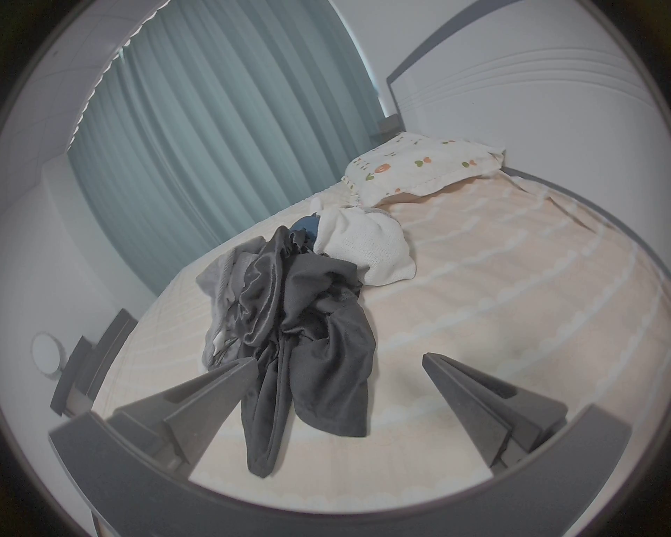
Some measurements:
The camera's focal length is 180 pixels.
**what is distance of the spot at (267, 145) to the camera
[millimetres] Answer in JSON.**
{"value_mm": 1119}

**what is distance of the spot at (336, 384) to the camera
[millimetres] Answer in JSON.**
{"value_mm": 168}

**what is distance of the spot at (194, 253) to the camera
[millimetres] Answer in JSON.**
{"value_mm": 1616}

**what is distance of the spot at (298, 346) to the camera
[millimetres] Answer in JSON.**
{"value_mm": 212}

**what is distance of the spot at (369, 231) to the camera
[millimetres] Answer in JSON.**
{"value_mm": 255}

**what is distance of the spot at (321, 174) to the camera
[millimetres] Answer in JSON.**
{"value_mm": 1273}

